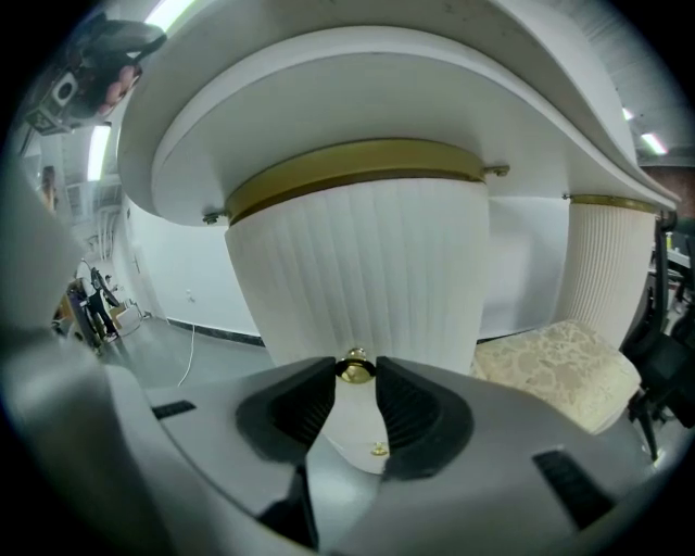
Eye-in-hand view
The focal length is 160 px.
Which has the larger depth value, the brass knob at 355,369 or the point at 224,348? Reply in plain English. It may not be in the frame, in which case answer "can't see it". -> Comparing the brass knob at 355,369 with the point at 224,348, the object at greater depth is the point at 224,348.
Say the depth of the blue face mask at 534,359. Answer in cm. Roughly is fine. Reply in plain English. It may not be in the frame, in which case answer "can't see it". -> can't see it
